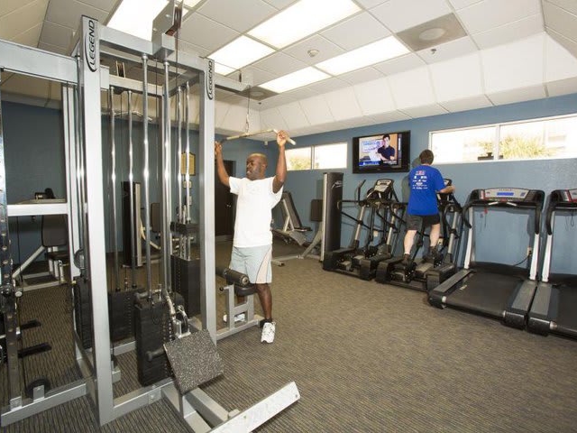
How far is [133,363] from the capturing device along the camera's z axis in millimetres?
2242

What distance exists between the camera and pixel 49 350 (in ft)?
7.78

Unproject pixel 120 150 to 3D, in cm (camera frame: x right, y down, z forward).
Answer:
(-324, -127, 555)

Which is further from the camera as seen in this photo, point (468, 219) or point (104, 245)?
point (468, 219)

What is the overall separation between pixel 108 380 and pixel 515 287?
4.11 metres

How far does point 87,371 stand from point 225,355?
3.15 feet

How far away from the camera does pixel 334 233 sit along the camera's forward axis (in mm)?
5633

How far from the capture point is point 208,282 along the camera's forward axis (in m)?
1.98

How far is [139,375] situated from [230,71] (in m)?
4.34

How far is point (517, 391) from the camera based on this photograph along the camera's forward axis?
2.05 metres

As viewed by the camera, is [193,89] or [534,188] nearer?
[534,188]

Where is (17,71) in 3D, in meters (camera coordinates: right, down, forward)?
(-1.40, -0.75, 1.47)

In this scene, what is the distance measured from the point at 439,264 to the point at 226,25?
166 inches

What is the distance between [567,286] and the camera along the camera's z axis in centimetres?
363

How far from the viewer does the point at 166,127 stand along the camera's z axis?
1833mm

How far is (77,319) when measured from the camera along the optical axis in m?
2.05

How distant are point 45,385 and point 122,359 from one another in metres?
0.53

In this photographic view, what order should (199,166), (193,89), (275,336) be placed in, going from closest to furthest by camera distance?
(199,166), (275,336), (193,89)

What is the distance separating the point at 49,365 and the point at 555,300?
4680 millimetres

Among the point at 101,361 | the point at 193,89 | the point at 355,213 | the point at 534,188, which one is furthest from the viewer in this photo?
the point at 355,213

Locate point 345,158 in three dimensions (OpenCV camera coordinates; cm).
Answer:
(124, -128, 659)

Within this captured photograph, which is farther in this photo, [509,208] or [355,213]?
[355,213]

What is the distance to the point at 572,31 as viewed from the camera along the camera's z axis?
2987 mm
